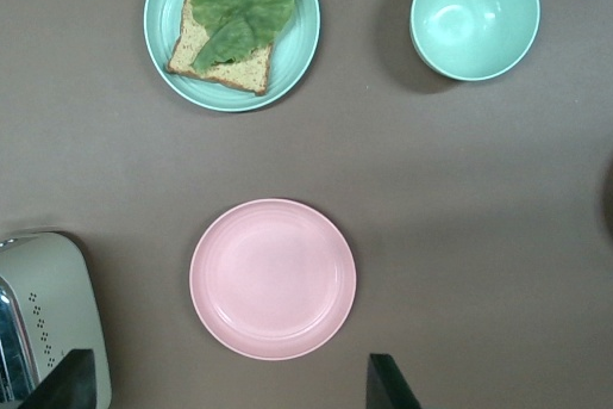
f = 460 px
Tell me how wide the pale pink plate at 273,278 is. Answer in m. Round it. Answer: 0.20 metres
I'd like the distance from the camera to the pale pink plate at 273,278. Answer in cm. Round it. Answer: 57 centimetres
